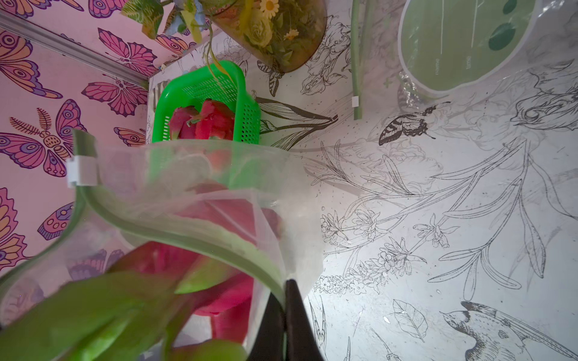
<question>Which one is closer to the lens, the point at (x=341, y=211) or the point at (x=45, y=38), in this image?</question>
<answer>point at (x=341, y=211)</answer>
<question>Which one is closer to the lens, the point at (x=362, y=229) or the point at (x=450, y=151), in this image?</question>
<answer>point at (x=450, y=151)</answer>
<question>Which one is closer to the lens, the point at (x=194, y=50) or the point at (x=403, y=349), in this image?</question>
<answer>point at (x=403, y=349)</answer>
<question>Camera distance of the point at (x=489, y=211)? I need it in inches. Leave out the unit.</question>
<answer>9.2</answer>
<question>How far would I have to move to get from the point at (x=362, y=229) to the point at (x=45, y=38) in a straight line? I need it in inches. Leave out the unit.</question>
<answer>36.3</answer>
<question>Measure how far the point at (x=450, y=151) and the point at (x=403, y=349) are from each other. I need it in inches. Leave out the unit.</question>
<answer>9.8</answer>
